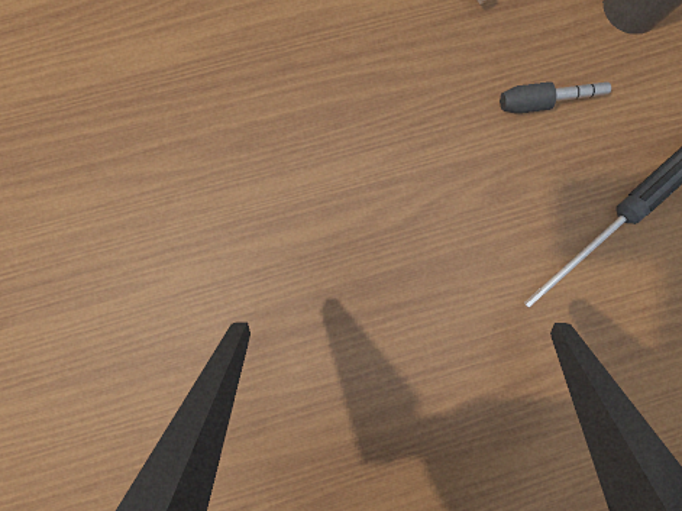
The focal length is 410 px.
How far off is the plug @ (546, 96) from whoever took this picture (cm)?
approximately 18cm

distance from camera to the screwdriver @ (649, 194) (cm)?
approximately 18cm

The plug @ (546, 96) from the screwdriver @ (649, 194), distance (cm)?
approximately 7cm

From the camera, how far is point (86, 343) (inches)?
approximately 8in

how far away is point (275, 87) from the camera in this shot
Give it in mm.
approximately 206mm

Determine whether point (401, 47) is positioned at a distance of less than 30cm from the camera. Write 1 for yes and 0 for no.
1

